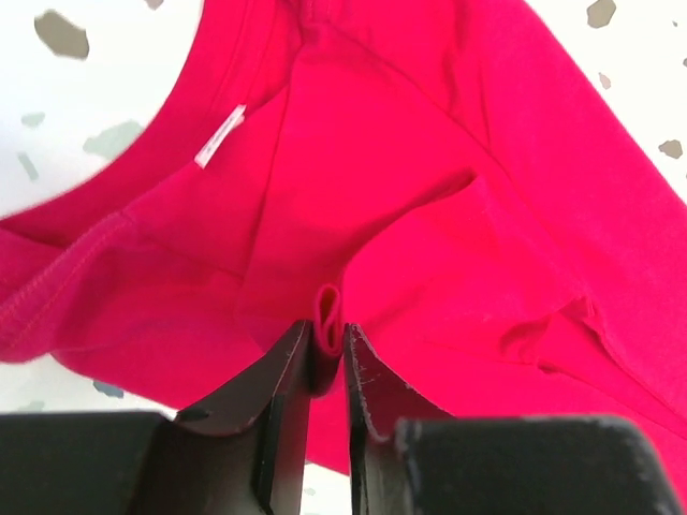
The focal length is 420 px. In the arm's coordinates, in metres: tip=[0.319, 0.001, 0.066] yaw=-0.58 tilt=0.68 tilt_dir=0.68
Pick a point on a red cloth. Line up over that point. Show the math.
Red cloth: pixel (425, 160)
Where the gripper would land: (306, 293)
Offset right in the image ~ 0.057 m
Offset up in the image ~ 0.061 m
Image right, in the arm's axes = (cos(yaw), sin(yaw)) = (cos(-0.58), sin(-0.58)) = (0.836, -0.548)
Image up, in the arm's axes = (-sin(yaw), cos(yaw)) = (0.548, 0.836)
Move = offset right * image right + offset up * image up = 0.057 * (0.836, -0.548) + 0.061 * (0.548, 0.836) = (0.081, 0.020) m
Goal = tip + move = (0.319, 0.001) + (0.081, 0.020) = (0.400, 0.021) m
Length of the move = sqrt(0.081**2 + 0.020**2) = 0.083 m
Lined up before the move (within 0.02 m)? 0.083 >= 0.02, so no
